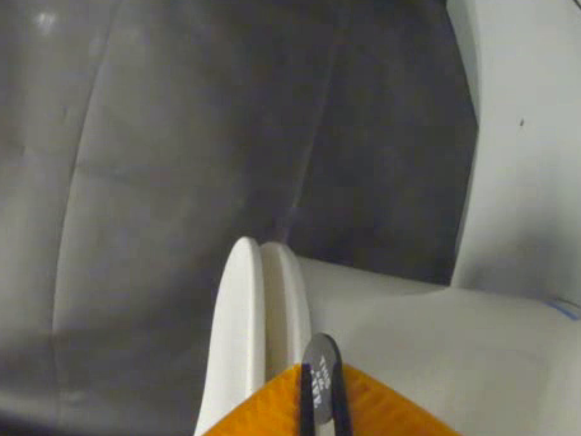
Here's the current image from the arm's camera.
The estimated depth of the spot at pixel column 170, row 420 from the camera is 62.7 cm.
The depth of the spot at pixel column 37, row 276 is 53.8 cm.
Of the spot at pixel column 106, row 74 and the spot at pixel column 356, row 111, nearest the camera position is the spot at pixel column 106, row 74.
In this image, the depth of the spot at pixel column 205, row 206 is roughly 55.4 cm.
